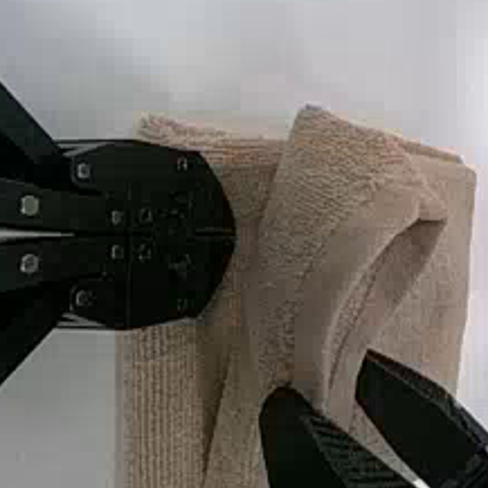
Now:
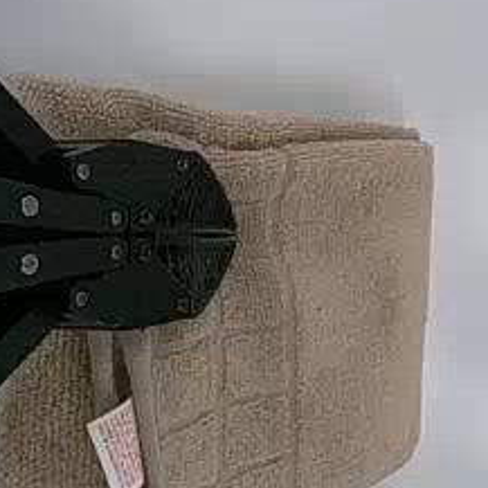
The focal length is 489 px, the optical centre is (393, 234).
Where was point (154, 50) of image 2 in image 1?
out of view
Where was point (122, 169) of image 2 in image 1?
on the gripper
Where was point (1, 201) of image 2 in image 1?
on the gripper
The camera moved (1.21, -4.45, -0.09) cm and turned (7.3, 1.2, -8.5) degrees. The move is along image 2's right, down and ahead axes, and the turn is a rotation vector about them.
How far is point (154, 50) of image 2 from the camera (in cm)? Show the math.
In image 1: out of view, so can't triangulate
Estimated depth ≈ 17.2 cm
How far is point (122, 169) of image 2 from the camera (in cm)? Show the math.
In image 1: it moves with the camera, so can't triangulate
Estimated depth ≈ 13.8 cm
